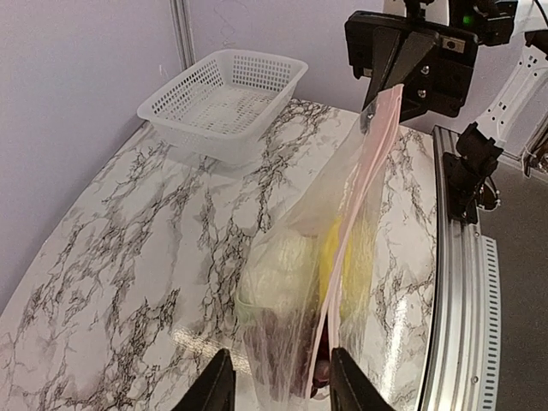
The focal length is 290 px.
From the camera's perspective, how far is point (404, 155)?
602 mm

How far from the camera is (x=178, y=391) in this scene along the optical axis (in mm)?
320

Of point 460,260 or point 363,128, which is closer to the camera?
point 363,128

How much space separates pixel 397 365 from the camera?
0.34 metres

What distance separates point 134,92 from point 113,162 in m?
0.19

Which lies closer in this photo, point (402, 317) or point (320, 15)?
point (402, 317)

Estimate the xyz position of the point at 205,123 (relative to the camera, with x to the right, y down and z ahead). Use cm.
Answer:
(-17.5, -20.6, 64.5)

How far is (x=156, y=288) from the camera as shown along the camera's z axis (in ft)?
1.34

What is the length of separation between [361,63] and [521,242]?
542mm

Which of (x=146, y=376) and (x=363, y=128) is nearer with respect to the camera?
(x=363, y=128)

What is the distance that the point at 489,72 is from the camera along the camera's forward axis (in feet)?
1.67

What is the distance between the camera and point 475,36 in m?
0.14

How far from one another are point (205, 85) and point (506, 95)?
2.219 ft

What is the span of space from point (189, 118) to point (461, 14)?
0.60 meters

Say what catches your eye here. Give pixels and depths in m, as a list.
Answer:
- white lattice basket (224, 98): 0.713 m

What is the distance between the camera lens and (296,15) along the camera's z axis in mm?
581

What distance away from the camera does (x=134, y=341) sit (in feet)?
1.17

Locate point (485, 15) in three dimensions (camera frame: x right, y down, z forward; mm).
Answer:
(203, -192, 189)
